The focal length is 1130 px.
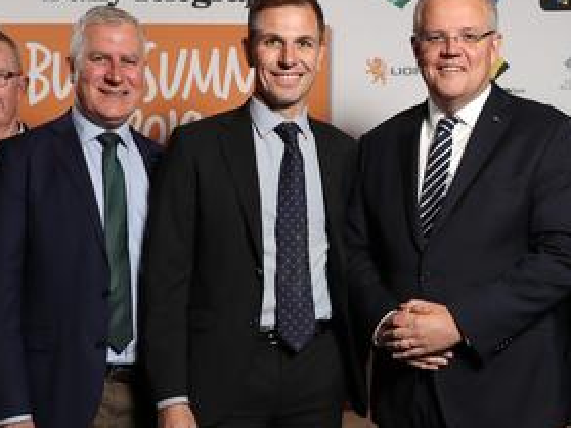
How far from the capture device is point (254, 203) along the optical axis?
7.55 feet

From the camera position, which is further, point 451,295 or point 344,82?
point 344,82

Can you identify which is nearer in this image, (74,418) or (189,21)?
(74,418)

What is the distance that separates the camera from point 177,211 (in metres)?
2.29

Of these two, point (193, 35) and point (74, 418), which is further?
point (193, 35)

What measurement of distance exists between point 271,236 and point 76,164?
0.44 meters

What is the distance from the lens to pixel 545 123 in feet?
7.18

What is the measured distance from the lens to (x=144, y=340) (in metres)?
2.30

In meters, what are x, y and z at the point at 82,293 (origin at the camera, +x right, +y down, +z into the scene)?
(-0.42, 0.16, 2.35)

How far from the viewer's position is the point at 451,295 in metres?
2.13

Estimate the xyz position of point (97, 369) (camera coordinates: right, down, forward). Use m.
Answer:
(-0.39, 0.32, 2.35)

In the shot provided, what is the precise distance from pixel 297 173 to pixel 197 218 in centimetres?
23

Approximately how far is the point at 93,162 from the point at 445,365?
2.86ft

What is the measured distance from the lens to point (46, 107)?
3867 millimetres

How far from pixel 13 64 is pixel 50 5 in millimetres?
910

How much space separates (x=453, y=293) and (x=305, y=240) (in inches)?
13.6

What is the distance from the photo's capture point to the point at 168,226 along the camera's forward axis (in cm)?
228

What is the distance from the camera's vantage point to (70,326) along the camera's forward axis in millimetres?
2352

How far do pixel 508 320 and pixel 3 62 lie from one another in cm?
153

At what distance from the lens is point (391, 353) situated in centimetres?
219

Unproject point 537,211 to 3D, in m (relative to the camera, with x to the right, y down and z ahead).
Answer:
(0.48, 0.00, 2.14)
